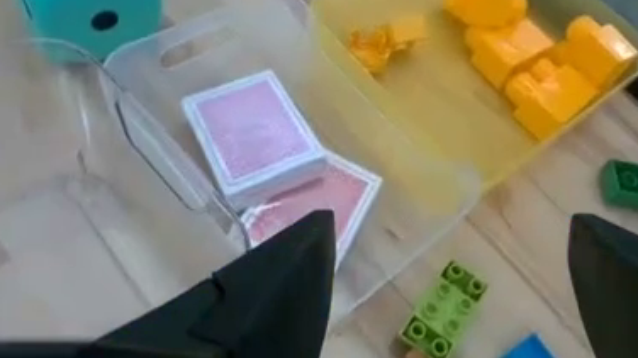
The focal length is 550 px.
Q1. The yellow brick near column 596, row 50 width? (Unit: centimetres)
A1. Somewhere near 6 cm.

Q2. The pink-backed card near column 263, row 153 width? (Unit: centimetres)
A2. Somewhere near 6 cm.

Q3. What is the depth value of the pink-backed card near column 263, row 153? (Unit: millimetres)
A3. 345 mm.

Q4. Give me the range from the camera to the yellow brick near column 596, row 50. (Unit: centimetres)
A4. It's roughly 47 cm from the lens.

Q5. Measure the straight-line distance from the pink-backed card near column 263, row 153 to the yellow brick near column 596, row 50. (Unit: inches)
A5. I get 12 in.

